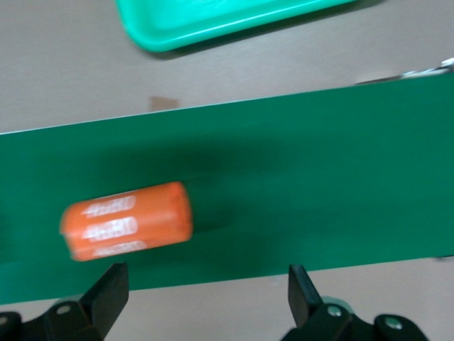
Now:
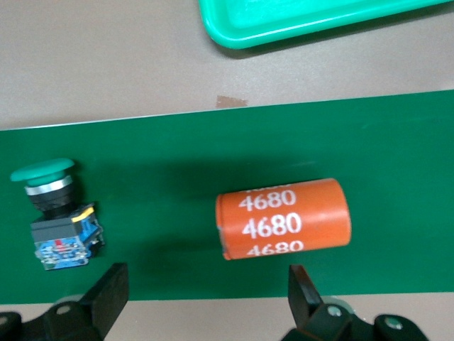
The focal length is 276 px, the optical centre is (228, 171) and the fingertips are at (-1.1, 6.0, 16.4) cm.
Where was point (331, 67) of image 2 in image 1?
[255, 64]
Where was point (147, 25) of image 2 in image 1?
[73, 29]
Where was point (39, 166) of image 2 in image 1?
out of view
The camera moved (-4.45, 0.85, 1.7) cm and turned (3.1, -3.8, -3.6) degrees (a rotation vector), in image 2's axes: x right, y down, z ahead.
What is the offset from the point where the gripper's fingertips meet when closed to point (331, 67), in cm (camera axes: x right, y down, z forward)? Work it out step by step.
Match in image 1: (255, 64)
Lens distortion: small
With the camera's turn undone = (255, 64) rotated by (-3.1, 3.8, 3.6) degrees = (279, 82)
Parallax in x = 279 - 331 = -52 px
Pixels from centre = 279 - 228 = 51 px
Depth = (focal length · move right - pixels from centre · move ahead) / parallax = (276 · (-4.45) - 51 · 1.7) / (-52) = (-1228.2 - 86.7) / (-52) = -1314.9 / (-52) = 25.3 cm
Right of the camera ≈ 9.6 cm
Down from the camera ≈ -9.7 cm
Offset = (right, down, depth) - fingertips = (9.6, -9.7, 25.3) - (-1.1, 6.0, 16.4) = (10.7, -15.7, 8.9) cm
Between the fingers? no
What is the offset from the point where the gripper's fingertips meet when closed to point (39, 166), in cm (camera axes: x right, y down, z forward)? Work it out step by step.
Match in image 1: out of view, so can't triangulate
Depth ≈ 19.5 cm
Right of the camera ≈ -13.6 cm
Down from the camera ≈ -0.4 cm
Offset = (right, down, depth) - fingertips = (-13.6, -0.4, 19.5) - (-1.1, 6.0, 16.4) = (-12.5, -6.4, 3.1) cm
Between the fingers? no
